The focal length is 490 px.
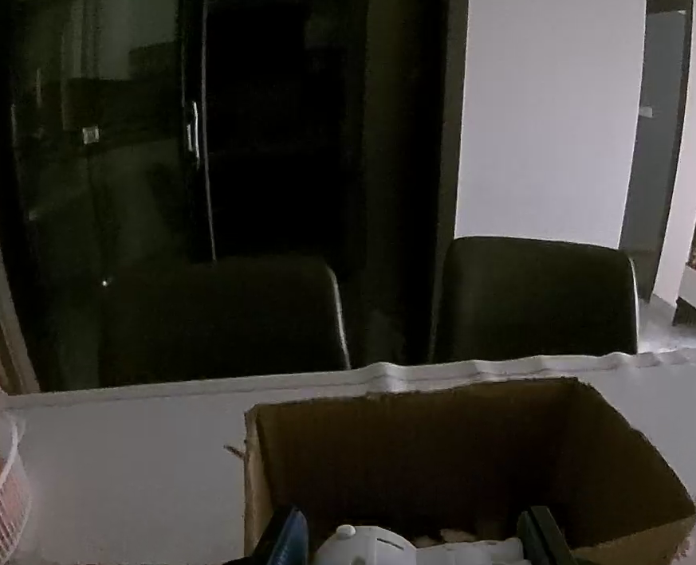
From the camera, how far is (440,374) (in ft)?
2.000

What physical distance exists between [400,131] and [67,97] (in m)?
1.080

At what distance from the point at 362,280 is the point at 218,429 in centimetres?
122.3

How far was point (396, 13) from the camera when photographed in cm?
140.8

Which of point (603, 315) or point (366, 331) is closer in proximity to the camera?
point (603, 315)

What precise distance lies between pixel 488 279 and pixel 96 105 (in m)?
1.273

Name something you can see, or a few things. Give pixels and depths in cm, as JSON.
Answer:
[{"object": "brown cardboard box", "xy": [607, 457], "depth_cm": 27.7}]

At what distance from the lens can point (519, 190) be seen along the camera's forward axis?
141.5 cm

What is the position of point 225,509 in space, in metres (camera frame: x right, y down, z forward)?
(-0.117, 0.199, 0.401)

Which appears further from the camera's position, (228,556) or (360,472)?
(228,556)

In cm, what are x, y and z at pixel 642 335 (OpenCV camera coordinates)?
(160.0, 22.9, 233.6)

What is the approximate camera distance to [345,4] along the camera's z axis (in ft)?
4.489

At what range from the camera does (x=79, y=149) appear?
1.358 m

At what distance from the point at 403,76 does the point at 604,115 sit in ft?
2.108

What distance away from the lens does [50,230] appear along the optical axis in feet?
4.704

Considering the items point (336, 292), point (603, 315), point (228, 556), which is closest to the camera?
point (228, 556)

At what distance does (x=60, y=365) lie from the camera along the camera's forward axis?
1.599 m

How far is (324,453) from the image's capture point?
1.011 ft
